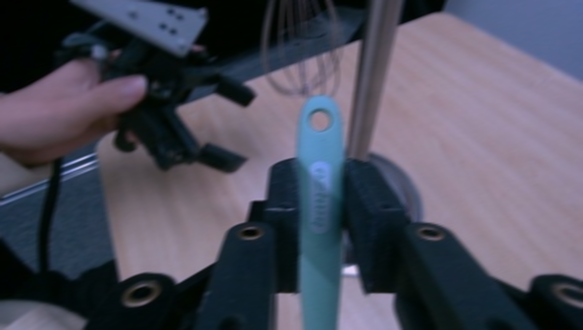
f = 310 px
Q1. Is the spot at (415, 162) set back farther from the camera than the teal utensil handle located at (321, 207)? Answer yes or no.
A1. yes

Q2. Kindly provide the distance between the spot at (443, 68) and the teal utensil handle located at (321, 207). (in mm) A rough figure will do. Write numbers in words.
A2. four hundred twenty-nine millimetres

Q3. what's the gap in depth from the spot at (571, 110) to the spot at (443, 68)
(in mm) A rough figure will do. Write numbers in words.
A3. sixty-eight millimetres

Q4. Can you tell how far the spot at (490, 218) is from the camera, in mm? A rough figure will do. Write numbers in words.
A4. two hundred ninety-one millimetres

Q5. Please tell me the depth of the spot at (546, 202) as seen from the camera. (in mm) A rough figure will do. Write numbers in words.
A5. two hundred ninety-eight millimetres

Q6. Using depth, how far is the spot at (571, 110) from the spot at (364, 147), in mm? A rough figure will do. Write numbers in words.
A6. three hundred twenty-six millimetres

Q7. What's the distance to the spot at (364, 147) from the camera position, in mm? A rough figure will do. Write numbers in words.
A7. two hundred thirty-one millimetres

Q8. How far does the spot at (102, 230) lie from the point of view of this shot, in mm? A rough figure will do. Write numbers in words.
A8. one thousand forty-nine millimetres

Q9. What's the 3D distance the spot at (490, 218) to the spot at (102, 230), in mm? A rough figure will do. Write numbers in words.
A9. one thousand one hundred forty-three millimetres

